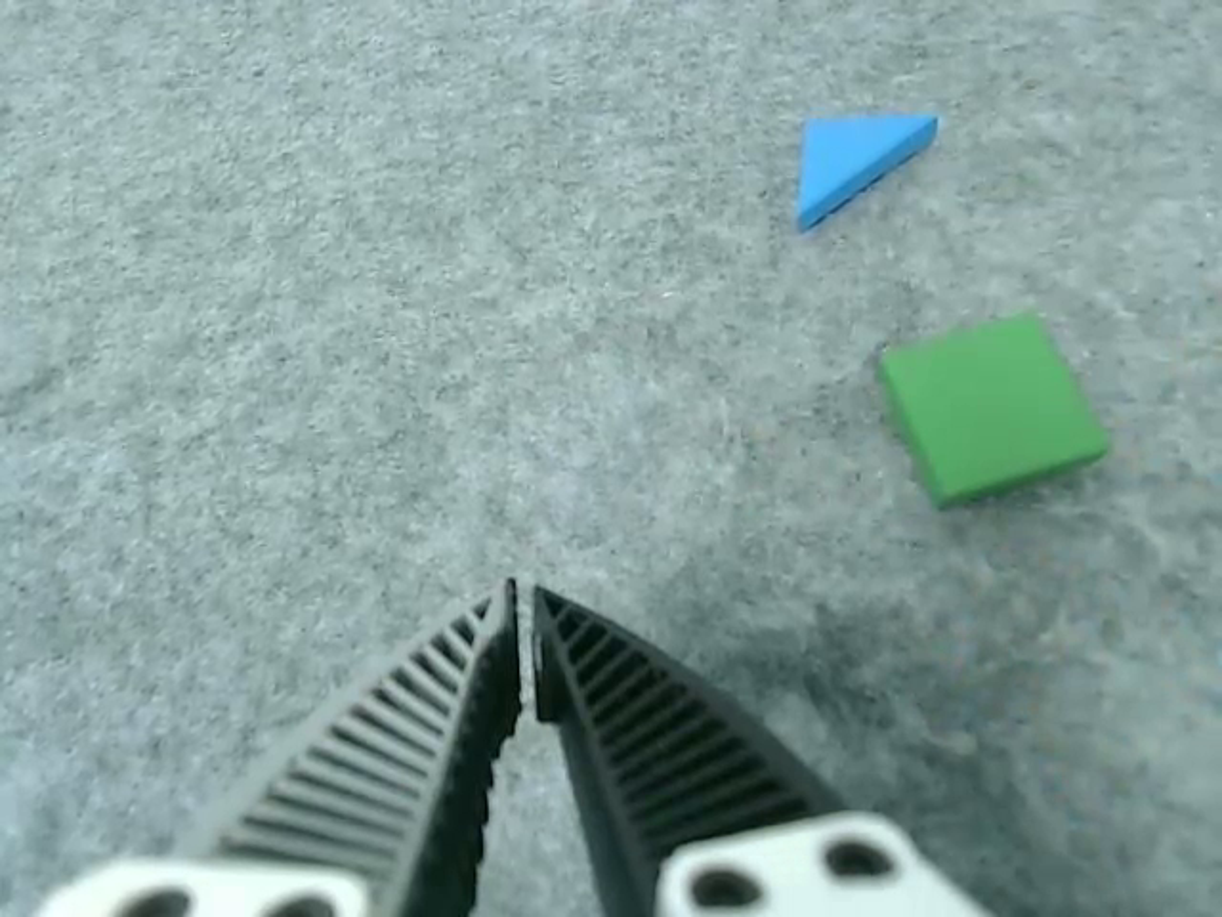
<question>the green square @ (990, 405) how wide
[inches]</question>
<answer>The real-world width of the green square @ (990, 405) is close to 1.4 in.</answer>
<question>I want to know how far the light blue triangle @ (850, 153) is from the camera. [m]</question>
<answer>Measured from the camera, the light blue triangle @ (850, 153) is 0.228 m away.</answer>
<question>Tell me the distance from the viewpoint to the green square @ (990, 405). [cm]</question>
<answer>The depth of the green square @ (990, 405) is 18.3 cm.</answer>
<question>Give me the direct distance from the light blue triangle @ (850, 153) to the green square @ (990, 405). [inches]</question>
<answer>In the real scene, the light blue triangle @ (850, 153) and the green square @ (990, 405) are separated by 3.3 in, point to point.</answer>
